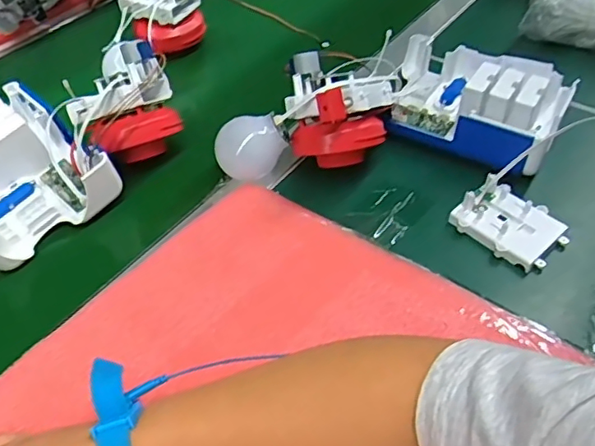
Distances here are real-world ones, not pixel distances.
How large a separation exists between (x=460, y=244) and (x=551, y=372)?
233mm

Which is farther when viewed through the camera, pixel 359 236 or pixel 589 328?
pixel 359 236

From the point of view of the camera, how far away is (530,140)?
20.27 inches

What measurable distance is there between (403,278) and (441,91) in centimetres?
26.1

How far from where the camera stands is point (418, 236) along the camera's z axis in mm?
507

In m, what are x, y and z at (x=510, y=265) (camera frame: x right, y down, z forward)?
(0.178, 0.036, 0.482)

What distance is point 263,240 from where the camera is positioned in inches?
19.55

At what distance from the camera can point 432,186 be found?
532mm

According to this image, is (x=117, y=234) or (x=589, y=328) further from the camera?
(x=117, y=234)

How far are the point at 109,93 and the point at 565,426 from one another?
45.7 cm

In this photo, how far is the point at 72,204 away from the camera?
534mm

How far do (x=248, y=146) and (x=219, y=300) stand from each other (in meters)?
0.15

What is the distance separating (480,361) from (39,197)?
0.42 meters

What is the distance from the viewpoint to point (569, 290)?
18.20 inches

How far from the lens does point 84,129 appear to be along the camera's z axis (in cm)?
52.1

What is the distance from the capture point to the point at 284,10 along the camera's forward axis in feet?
4.39

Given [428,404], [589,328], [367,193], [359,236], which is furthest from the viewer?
[367,193]

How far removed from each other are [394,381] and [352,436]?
0.04m

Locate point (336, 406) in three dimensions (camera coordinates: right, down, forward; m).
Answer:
(0.022, 0.102, 0.321)

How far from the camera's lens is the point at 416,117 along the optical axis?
60.6cm

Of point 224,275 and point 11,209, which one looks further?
point 11,209

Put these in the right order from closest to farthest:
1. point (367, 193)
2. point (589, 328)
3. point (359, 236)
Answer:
point (589, 328), point (359, 236), point (367, 193)

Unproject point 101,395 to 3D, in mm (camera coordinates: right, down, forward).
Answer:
(-115, 102, 338)
